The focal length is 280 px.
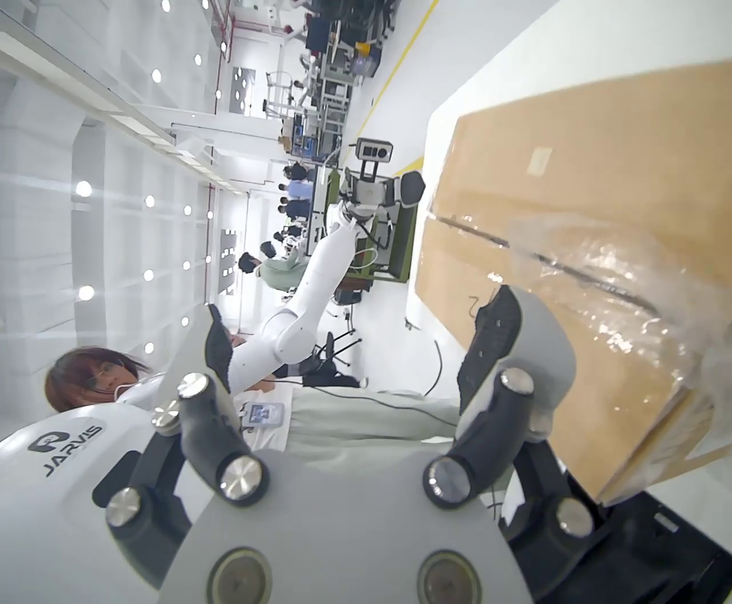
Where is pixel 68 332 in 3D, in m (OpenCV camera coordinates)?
(-3.871, 0.541, 3.439)

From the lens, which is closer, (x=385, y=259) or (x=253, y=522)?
(x=253, y=522)

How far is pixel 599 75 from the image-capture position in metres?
0.297

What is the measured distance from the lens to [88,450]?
0.252 m

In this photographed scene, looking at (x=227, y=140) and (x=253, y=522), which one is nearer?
(x=253, y=522)

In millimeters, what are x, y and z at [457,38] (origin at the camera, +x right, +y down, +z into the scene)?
(747, -1872, 1871)

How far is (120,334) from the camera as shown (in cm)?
421.9

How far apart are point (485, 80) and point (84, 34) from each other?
4.893 metres

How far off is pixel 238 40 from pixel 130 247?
4.855m

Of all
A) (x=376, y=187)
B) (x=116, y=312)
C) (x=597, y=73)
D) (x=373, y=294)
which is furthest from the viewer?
(x=116, y=312)

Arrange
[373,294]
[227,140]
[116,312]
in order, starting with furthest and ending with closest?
1. [227,140]
2. [116,312]
3. [373,294]

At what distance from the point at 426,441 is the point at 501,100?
98.3cm

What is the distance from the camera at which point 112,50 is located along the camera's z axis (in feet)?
10.432

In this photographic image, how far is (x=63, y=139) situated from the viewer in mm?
3098

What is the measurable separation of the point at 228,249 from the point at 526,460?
699.6 centimetres

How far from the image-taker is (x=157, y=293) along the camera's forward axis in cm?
492.5

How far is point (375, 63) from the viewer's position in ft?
12.693

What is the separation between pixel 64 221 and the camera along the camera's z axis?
128.88 inches

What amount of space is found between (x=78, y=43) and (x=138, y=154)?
1714 mm

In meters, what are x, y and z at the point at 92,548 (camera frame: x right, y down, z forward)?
(-0.226, 0.220, 0.202)

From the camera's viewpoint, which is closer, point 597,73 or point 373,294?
point 597,73

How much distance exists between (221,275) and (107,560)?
686.1 cm

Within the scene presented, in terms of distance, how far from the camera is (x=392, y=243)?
2279mm
